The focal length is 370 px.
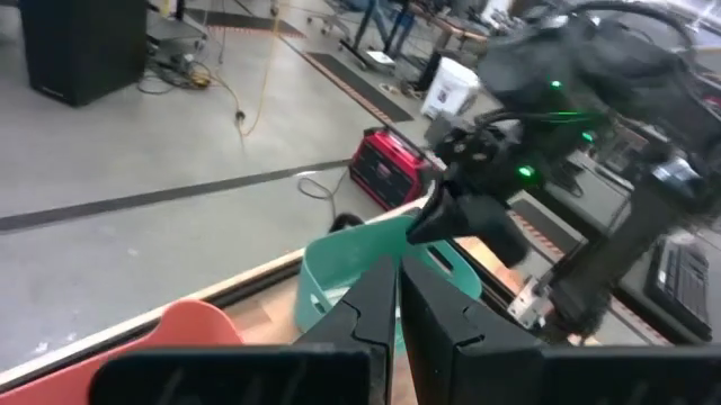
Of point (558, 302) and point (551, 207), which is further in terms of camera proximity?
point (551, 207)

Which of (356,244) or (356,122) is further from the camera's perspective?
(356,122)

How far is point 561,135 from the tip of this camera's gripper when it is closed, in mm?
281

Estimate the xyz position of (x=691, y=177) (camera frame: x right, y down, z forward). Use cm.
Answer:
(40.3, -3.5, 44.4)

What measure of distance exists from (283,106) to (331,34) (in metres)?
2.51

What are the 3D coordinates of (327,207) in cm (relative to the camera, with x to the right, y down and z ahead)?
(-21.5, 1.0, 216.6)

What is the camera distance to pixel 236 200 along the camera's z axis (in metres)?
1.92

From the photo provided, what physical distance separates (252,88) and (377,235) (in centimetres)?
272.9

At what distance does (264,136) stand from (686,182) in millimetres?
2346

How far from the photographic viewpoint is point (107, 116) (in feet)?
6.67

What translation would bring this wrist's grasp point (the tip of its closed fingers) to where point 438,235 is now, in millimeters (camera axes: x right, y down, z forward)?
(68, 12, 271)

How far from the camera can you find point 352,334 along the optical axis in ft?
0.20

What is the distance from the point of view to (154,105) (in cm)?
228.3

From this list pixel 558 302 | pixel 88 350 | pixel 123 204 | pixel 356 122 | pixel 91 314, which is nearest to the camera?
pixel 88 350

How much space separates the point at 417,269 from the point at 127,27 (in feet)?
8.76

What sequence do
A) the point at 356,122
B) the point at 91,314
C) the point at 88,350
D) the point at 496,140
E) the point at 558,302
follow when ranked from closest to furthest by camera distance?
the point at 496,140, the point at 88,350, the point at 558,302, the point at 91,314, the point at 356,122

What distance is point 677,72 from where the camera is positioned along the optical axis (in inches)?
11.71

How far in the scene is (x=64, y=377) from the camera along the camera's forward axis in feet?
1.06

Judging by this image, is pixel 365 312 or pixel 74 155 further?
pixel 74 155

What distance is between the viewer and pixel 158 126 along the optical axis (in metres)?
2.14

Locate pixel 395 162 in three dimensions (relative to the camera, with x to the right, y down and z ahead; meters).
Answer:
(0.189, -0.254, 2.145)

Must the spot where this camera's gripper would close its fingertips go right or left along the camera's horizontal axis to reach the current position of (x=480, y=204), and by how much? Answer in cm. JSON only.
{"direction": "right", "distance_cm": 10.0}

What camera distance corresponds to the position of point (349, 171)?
96.28 inches

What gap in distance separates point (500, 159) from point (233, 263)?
1480mm

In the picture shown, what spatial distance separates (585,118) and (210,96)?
2752 millimetres

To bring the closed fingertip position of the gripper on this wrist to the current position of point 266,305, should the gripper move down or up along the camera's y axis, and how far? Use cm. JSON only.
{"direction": "down", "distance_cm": 12.8}

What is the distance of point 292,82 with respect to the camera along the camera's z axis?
3368 millimetres
